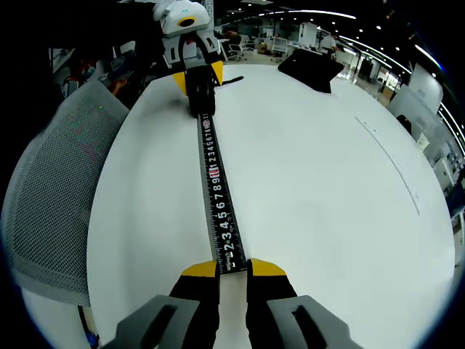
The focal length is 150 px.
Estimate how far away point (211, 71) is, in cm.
21.5
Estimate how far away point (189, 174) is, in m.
0.18
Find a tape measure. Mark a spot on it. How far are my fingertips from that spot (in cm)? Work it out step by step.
Where the fingertips would meet: at (237, 254), depth ≈ 12.5 cm
Tape measure: at (223, 229), depth ≈ 13.5 cm
Ahead = object depth − fingertip depth = 13.5 − 12.5 = 1.0 cm
Right of the fingertips ≈ -1.3 cm
Down from the fingertips ≈ -2.1 cm
Straight-line distance = √(ahead² + right² + down²) = √(1.0² + (-1.3)² + (-2.1)²) = 2.7 cm
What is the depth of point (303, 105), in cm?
27.3
